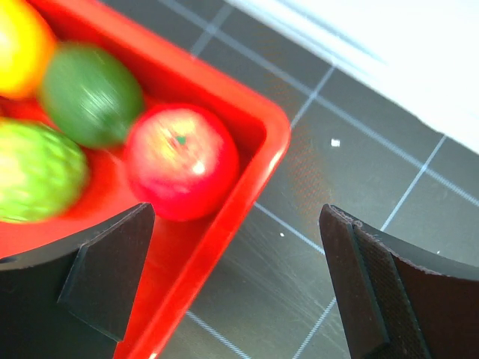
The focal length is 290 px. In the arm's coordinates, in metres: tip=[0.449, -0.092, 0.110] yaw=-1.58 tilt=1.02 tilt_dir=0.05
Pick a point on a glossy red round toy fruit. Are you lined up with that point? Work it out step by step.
Glossy red round toy fruit: at (182, 161)
Going straight down, the gripper lands at: (238, 215)
Error right in the picture ≈ -0.034 m
Error up in the picture ≈ 0.032 m
Picture right, in the arm's axes = (cos(yaw), sin(yaw)) = (cos(-1.58), sin(-1.58)) = (-0.009, -1.000)
Picture up, in the arm's axes = (-sin(yaw), cos(yaw)) = (1.000, -0.009)
Move = error right × picture right + error up × picture up = -0.034 × (-0.009, -1.000) + 0.032 × (1.000, -0.009) = (0.032, 0.034) m
New position = tip + move = (0.449, -0.092) + (0.032, 0.034) = (0.481, -0.058) m
Distance to move = √(0.032² + 0.034²) = 0.047 m
Lined up (within 0.02 m)? 0.047 ≥ 0.02, so no
